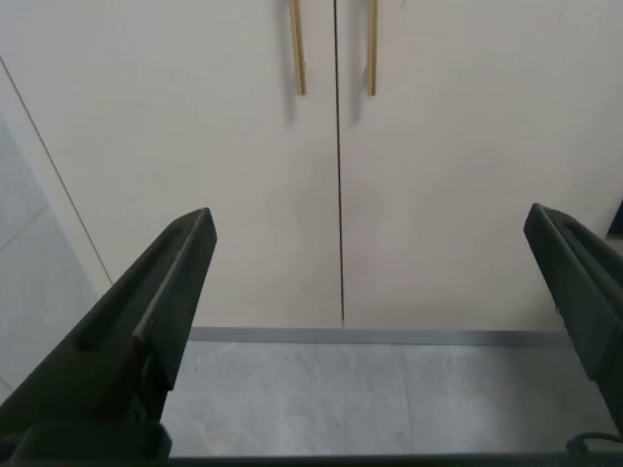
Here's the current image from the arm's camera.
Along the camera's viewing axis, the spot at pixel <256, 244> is 668 mm out.
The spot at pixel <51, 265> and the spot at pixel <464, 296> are 666 mm apart.
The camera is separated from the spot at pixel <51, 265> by 679 mm.
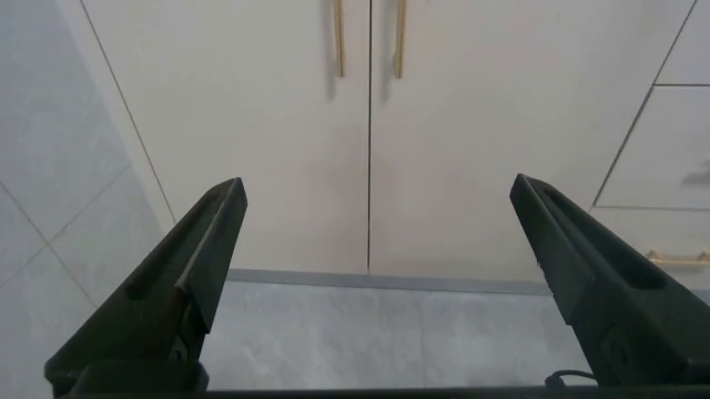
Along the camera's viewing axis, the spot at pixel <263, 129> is 594 mm out.
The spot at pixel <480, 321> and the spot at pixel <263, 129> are 669 mm apart.
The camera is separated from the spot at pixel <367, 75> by 528 mm.
